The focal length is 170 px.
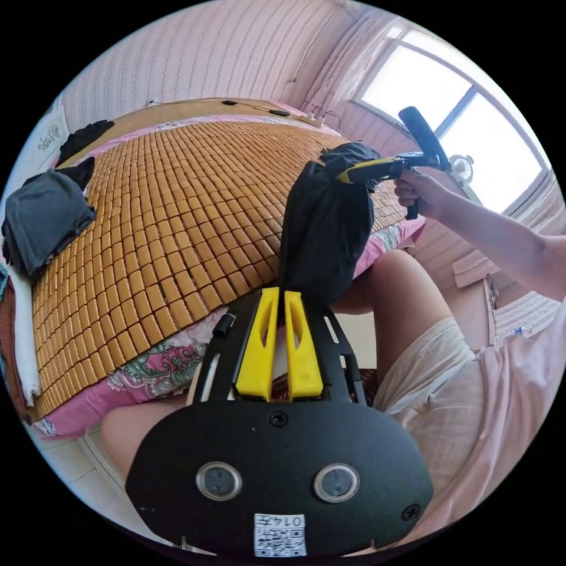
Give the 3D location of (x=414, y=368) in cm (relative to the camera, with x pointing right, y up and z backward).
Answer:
(19.6, -12.2, -19.0)

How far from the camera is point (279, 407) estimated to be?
0.05 meters

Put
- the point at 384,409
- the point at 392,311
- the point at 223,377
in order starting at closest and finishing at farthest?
the point at 223,377 < the point at 384,409 < the point at 392,311

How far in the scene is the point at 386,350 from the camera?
25.6 centimetres

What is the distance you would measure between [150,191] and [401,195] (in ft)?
1.54

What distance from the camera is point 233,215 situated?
26.5 centimetres

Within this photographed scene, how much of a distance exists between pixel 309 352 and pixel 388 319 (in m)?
0.27

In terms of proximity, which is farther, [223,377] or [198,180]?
[198,180]

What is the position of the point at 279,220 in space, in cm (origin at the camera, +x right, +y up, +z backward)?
(-1.3, 12.6, -29.8)

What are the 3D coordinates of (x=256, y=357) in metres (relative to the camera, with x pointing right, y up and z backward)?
(-0.014, -0.032, -0.072)

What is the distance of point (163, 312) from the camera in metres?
0.17

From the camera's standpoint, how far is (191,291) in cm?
19.4

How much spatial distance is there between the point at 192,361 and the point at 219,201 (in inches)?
10.49

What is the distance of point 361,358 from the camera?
78.9 centimetres

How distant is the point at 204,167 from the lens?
298mm

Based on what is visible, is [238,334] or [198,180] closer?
[238,334]

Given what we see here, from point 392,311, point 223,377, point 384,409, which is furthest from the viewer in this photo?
point 392,311

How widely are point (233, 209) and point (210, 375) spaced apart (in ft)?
0.92

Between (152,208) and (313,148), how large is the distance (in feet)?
2.10

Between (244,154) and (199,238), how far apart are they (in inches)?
13.01

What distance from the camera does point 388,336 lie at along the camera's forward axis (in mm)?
264

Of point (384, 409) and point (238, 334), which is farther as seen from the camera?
point (384, 409)

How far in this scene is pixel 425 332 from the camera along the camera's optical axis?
208 millimetres
